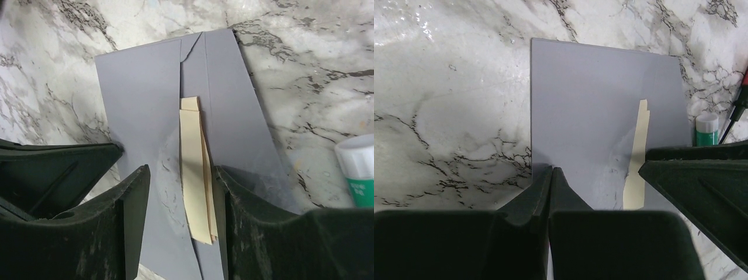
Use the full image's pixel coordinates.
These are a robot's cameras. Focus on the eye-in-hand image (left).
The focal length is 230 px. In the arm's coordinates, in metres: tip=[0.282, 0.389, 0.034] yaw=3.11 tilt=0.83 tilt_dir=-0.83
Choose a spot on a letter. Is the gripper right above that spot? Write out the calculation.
Letter: pixel (192, 175)
Going straight down, the gripper lands at: (192, 164)
Offset right in the picture ~ 0.000 m
Offset up in the picture ~ -0.009 m
Picture right, in the arm's axes = (cos(yaw), sin(yaw)) = (cos(3.11), sin(3.11)) = (-1.000, 0.032)
Picture up, in the arm's axes = (-sin(yaw), cos(yaw)) = (-0.032, -1.000)
Move = offset right * picture right + offset up * picture up = 0.000 * (-1.000, 0.032) + (-0.009) * (-0.032, -1.000) = (0.000, 0.009) m
Target = tip + move = (0.282, 0.389) + (0.000, 0.009) = (0.282, 0.398) m
Distance to move = sqrt(0.000**2 + 0.009**2) = 0.009 m
Lined up (within 0.02 m)? 0.009 < 0.02, so yes
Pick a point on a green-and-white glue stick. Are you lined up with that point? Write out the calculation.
Green-and-white glue stick: pixel (359, 169)
Going straight down, the gripper lands at: (192, 164)
Offset right in the picture ~ 0.091 m
Offset up in the picture ~ 0.026 m, after correcting for the viewing angle (in raw pixels, the point is below the landing spot)
Picture right, in the arm's axes = (cos(yaw), sin(yaw)) = (cos(3.11), sin(3.11)) = (-1.000, 0.032)
Picture up, in the arm's axes = (-sin(yaw), cos(yaw)) = (-0.032, -1.000)
Move = offset right * picture right + offset up * picture up = 0.091 * (-1.000, 0.032) + 0.026 * (-0.032, -1.000) = (-0.092, -0.023) m
Target = tip + move = (0.282, 0.389) + (-0.092, -0.023) = (0.190, 0.366) m
Distance to move = sqrt((-0.092)**2 + (-0.023)**2) = 0.095 m
Lined up (within 0.02 m)? 0.095 >= 0.02, so no
